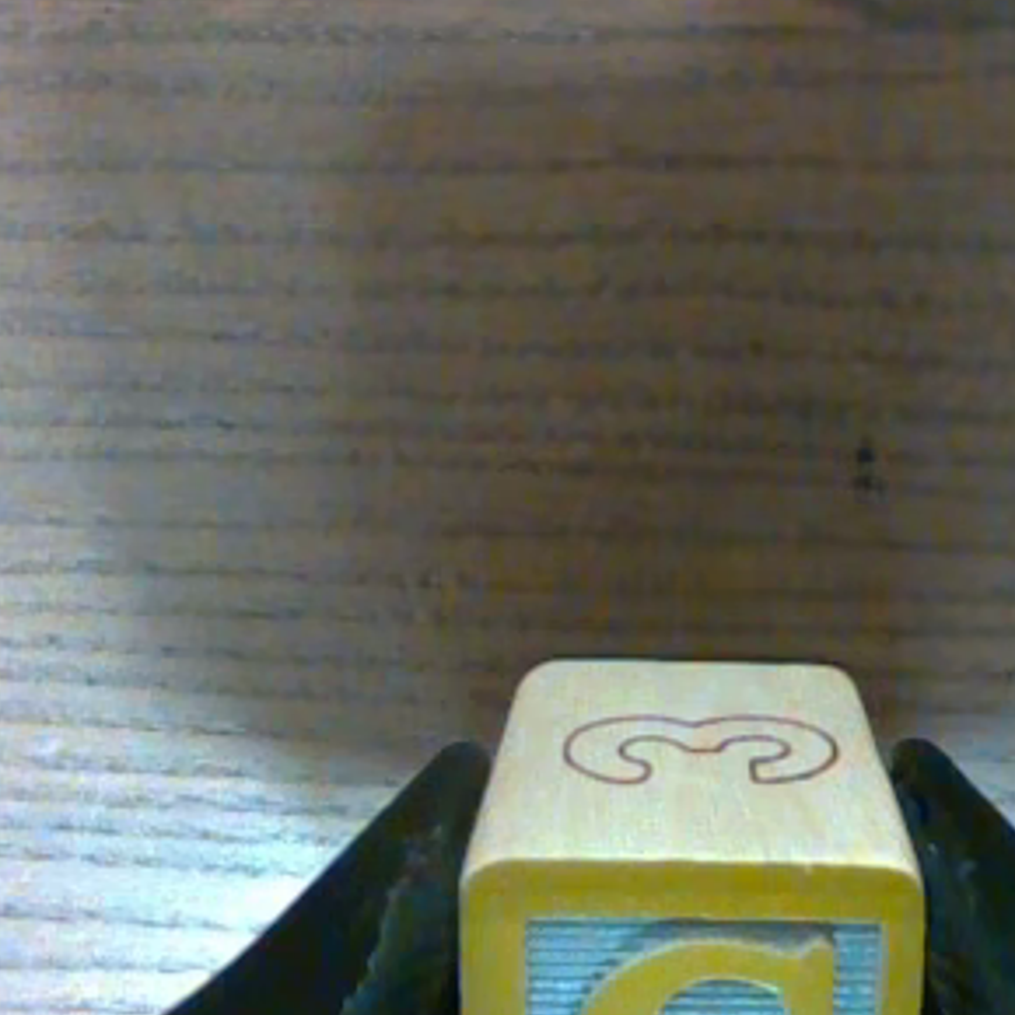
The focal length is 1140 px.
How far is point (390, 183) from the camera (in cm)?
9.2
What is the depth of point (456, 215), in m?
0.093
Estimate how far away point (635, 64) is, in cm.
9.1
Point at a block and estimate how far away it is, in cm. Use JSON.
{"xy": [691, 880], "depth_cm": 7.0}
